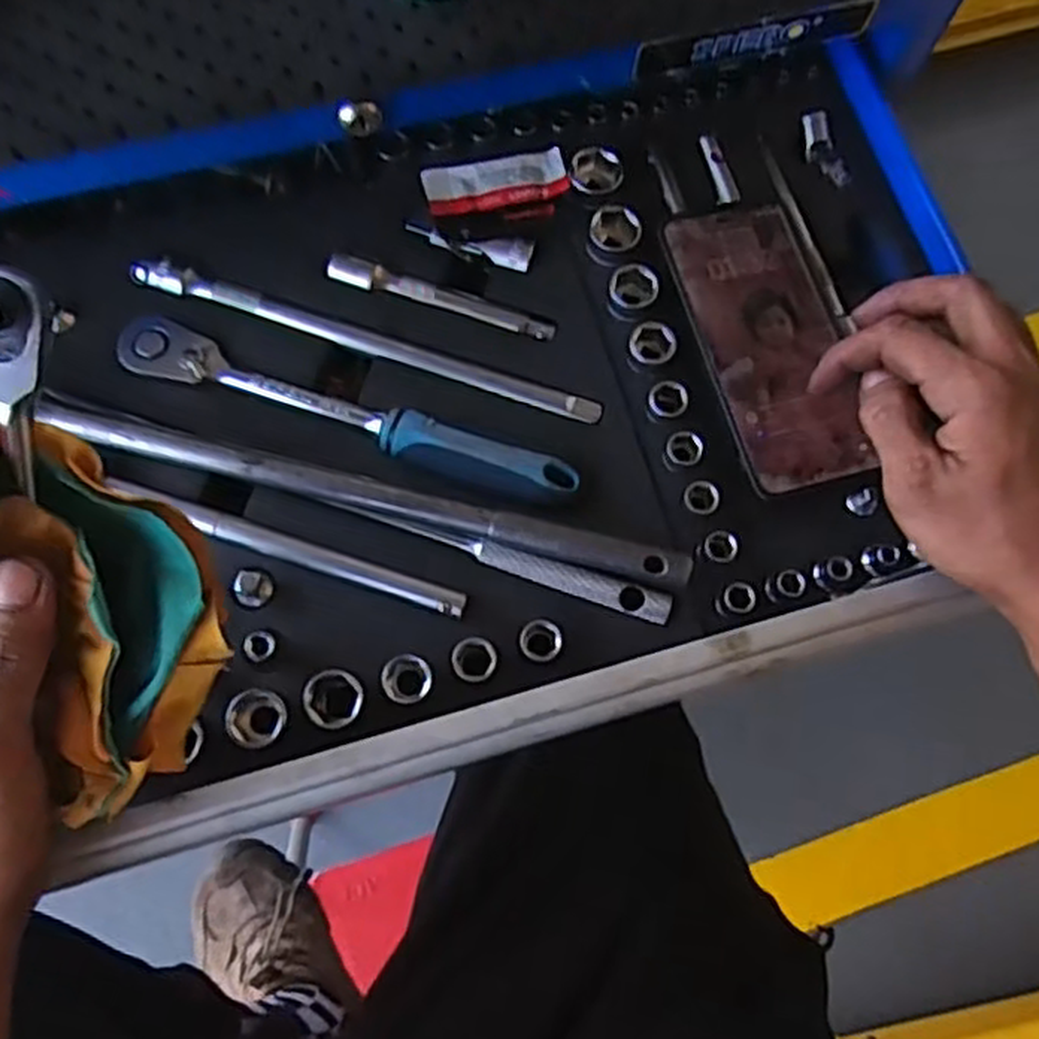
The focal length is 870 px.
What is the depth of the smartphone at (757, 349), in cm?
45.6
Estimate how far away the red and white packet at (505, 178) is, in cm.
48.8
